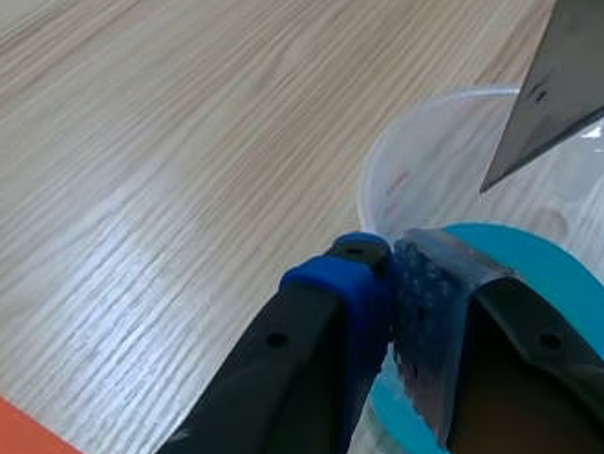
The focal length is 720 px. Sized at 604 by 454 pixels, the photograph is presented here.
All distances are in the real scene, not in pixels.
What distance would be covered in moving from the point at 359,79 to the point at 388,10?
0.059 metres

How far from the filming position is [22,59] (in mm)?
327

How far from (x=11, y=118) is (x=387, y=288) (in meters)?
0.247

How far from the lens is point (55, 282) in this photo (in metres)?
0.253

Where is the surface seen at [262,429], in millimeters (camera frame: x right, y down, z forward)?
(-4, 20, 70)

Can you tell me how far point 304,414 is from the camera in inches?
3.27

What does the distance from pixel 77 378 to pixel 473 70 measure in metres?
0.222

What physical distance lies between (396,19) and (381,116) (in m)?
0.074

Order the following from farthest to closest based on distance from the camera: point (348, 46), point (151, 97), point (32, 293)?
point (348, 46) → point (151, 97) → point (32, 293)

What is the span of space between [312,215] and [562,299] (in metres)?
0.099

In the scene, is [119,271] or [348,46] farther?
[348,46]

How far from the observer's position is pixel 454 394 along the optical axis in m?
0.087

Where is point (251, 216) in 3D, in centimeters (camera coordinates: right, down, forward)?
(-1.9, -0.4, 27.6)

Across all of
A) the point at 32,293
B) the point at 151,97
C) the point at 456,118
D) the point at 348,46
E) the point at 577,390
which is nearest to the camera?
the point at 577,390

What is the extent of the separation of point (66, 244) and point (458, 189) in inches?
5.56

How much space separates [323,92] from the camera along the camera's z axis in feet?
1.059

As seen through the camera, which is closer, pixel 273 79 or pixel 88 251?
pixel 88 251

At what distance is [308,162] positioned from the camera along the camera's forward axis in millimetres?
295

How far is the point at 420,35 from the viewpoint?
35.3cm

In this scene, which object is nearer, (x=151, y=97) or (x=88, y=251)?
(x=88, y=251)

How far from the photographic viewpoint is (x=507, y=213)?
0.235 metres

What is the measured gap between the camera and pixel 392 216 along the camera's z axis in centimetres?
19.9

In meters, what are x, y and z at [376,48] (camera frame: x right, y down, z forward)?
(0.036, -0.086, 0.345)
